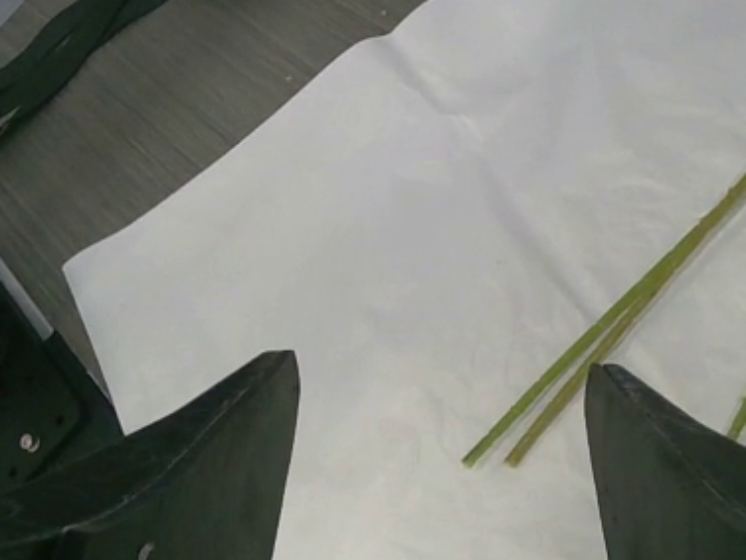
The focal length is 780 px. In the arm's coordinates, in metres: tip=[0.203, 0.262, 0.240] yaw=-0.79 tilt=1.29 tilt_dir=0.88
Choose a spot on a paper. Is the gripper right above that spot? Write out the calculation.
Paper: at (469, 186)
Spot straight below the gripper: (608, 509)
Gap right in the image ≈ -0.061 m
Gap up in the image ≈ 0.170 m
Image right, in the arm's axes = (cos(yaw), sin(yaw)) = (cos(-0.79), sin(-0.79)) = (0.704, -0.710)
Image up, in the arm's axes = (-sin(yaw), cos(yaw)) = (0.710, 0.704)
Move = gap right × image right + gap up × image up = -0.061 × (0.704, -0.710) + 0.170 × (0.710, 0.704) = (0.078, 0.163) m
New position = tip + move = (0.203, 0.262) + (0.078, 0.163) = (0.281, 0.425) m
Distance to move = √(0.078² + 0.163²) = 0.181 m
Lined up (within 0.02 m)? 0.181 ≥ 0.02, so no
